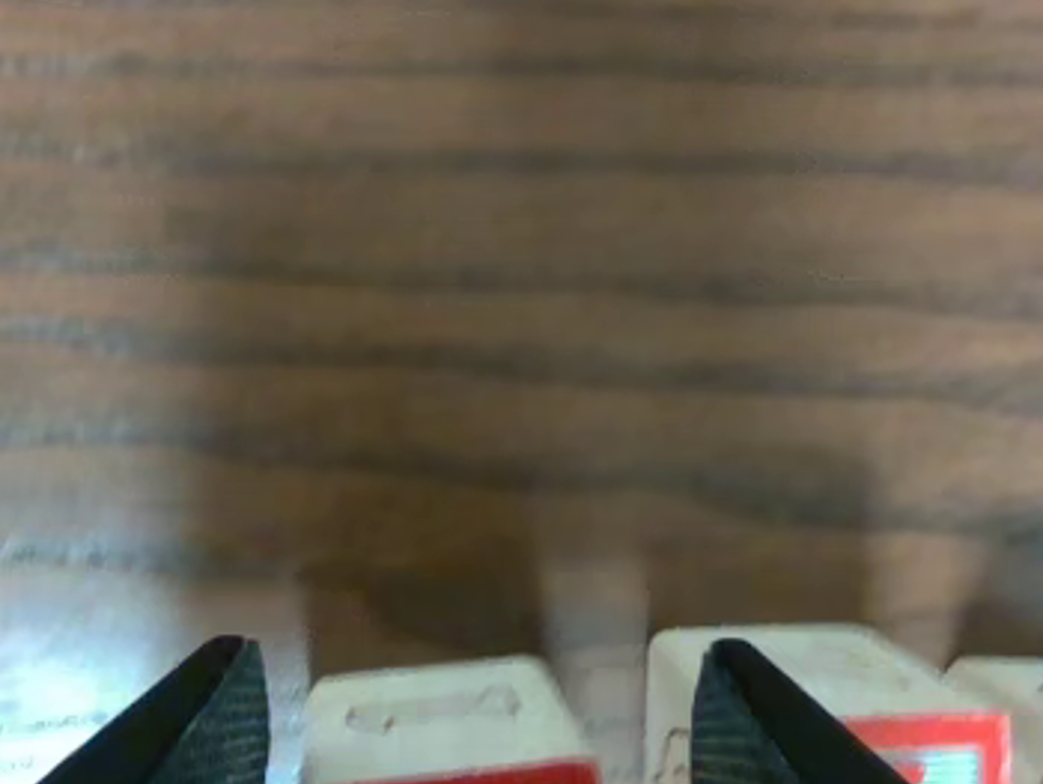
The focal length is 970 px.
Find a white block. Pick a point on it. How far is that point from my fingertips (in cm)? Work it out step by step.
Where the fingertips would meet: at (464, 690), depth ~ 9.5 cm
White block: at (448, 779), depth ~ 9.2 cm
Forward = object depth - fingertip depth = 9.2 - 9.5 = -0.3 cm
Right of the fingertips ~ -0.2 cm
Down from the fingertips ~ 0.7 cm
Straight-line distance = sqrt(forward**2 + right**2 + down**2) = sqrt((-0.3)**2 + (-0.2)**2 + 0.7**2) = 0.8 cm
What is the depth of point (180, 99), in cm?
11.7
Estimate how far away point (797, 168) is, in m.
0.128
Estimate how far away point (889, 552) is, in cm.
13.0
